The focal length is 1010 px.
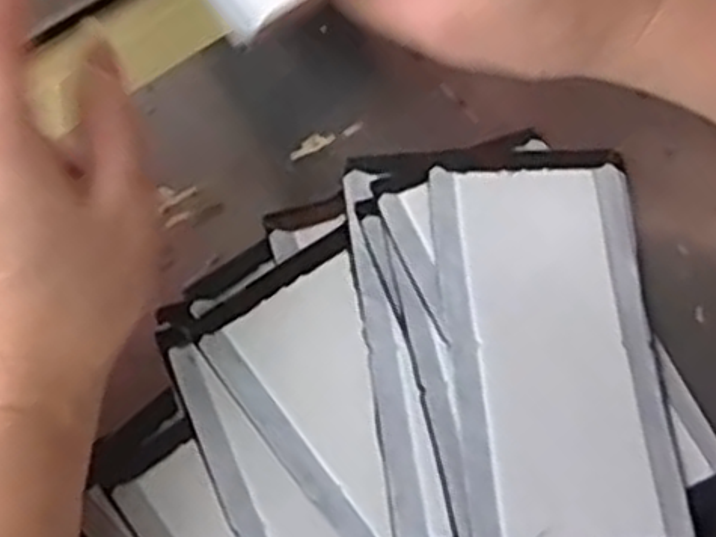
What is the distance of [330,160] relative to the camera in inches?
14.76

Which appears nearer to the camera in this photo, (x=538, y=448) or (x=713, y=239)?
(x=538, y=448)

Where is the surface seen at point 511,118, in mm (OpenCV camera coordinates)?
(59, -57, 380)

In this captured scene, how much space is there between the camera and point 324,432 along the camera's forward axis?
1.079 feet

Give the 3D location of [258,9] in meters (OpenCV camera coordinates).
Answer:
(-0.032, -0.083, 0.322)

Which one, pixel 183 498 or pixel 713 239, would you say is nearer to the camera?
pixel 183 498

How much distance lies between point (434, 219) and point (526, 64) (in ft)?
0.210

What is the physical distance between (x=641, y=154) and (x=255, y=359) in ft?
0.534

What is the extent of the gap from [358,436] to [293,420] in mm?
22

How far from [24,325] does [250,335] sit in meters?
0.085

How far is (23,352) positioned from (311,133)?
14.7cm

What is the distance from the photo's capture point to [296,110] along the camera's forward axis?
0.390 metres

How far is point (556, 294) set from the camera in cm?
34.3

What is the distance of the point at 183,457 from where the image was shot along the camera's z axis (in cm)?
33.2

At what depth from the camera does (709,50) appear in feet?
1.026

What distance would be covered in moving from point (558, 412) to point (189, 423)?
0.397 ft

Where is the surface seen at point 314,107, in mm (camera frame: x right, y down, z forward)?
(-17, -62, 390)

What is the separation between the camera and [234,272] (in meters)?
0.354

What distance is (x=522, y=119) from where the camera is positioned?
14.94 inches

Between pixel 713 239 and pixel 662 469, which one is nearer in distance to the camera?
pixel 662 469

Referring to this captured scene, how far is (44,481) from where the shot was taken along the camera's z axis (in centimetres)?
27.7
